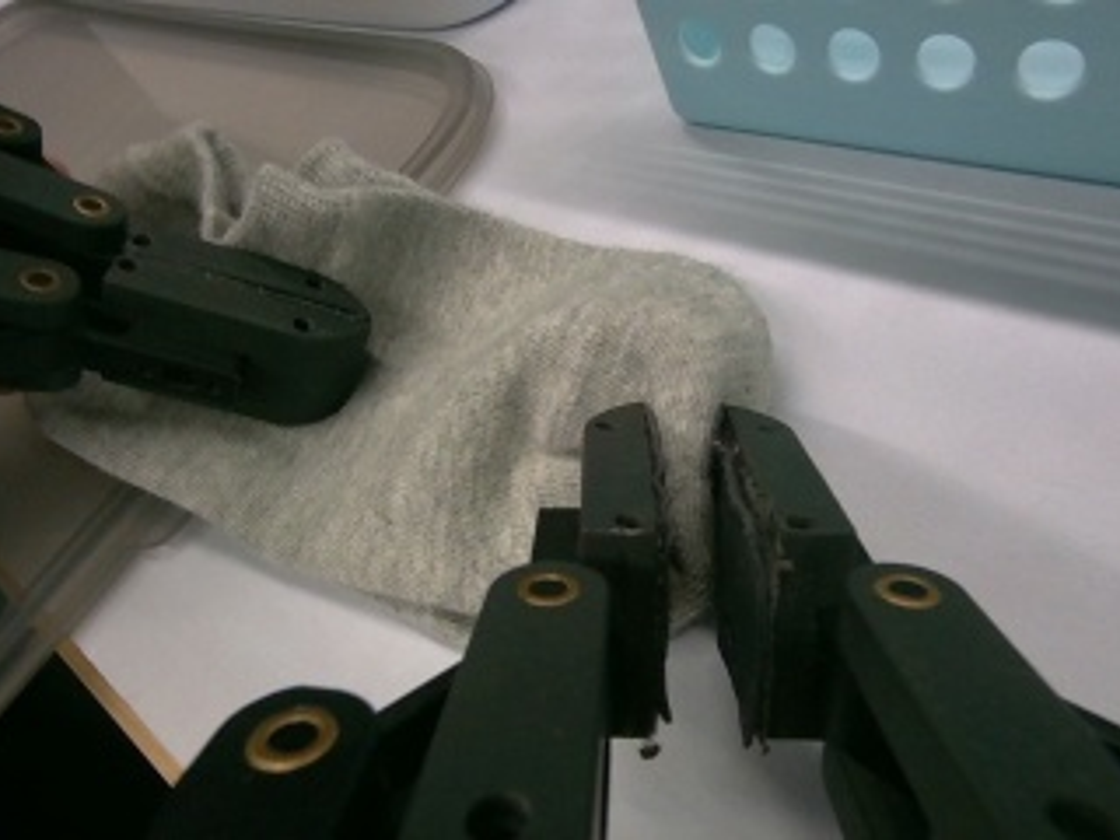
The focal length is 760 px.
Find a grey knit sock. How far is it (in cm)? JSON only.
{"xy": [540, 327], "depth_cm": 10.5}
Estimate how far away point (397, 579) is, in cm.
10.4
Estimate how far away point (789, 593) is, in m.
0.069
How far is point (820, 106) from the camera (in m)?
0.139
